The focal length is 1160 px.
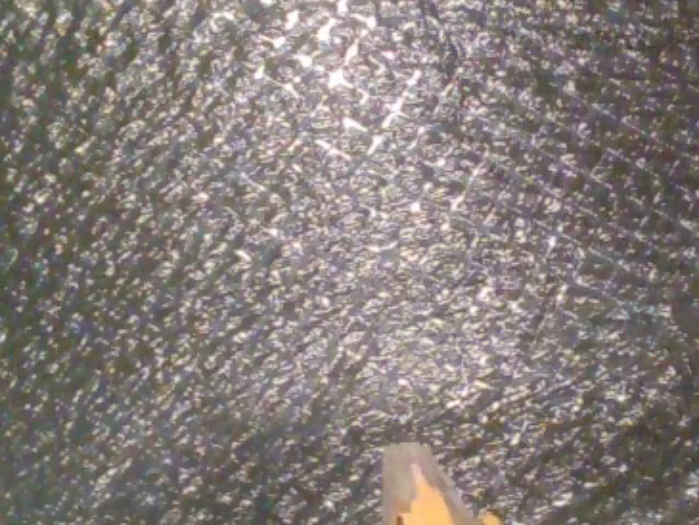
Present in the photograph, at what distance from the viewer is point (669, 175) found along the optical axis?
30.7 cm

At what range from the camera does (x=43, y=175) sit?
0.32 metres

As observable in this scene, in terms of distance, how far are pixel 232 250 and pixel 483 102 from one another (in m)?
0.08

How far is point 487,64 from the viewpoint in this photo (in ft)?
1.04

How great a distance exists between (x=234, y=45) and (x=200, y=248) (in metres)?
0.06

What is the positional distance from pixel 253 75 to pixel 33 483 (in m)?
0.12

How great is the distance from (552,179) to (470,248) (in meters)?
0.03

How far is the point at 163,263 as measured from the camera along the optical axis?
0.31 metres

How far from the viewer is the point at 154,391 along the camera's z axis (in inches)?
11.81

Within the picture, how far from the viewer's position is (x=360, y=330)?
0.30 m

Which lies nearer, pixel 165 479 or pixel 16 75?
pixel 165 479

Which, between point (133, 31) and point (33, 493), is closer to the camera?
point (33, 493)

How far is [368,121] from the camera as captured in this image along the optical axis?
315mm

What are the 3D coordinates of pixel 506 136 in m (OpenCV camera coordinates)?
(0.042, -0.034, 0.312)

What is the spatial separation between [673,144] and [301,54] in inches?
4.05

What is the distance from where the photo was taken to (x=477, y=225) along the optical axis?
307 millimetres

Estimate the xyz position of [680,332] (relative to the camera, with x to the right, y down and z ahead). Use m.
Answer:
(0.086, 0.018, 0.296)

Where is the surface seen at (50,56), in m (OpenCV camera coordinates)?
(-0.078, -0.054, 0.323)

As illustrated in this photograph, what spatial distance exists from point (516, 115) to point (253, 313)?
0.09 m

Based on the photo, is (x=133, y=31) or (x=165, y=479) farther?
(x=133, y=31)

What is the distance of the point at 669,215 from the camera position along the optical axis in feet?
1.00
